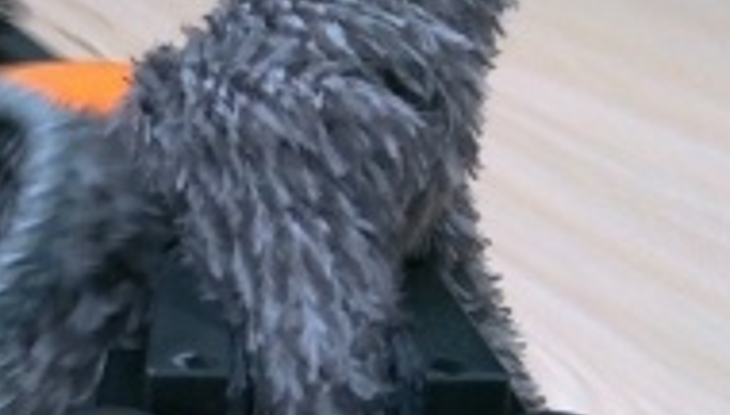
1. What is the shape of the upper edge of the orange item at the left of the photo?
The upper edge of the orange item is gently curved.
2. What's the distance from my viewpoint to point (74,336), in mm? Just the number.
84
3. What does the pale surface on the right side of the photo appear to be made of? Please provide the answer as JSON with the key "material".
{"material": "wood"}
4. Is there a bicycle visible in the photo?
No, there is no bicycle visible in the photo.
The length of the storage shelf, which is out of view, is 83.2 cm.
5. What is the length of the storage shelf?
The length of the storage shelf is 83.2 cm.
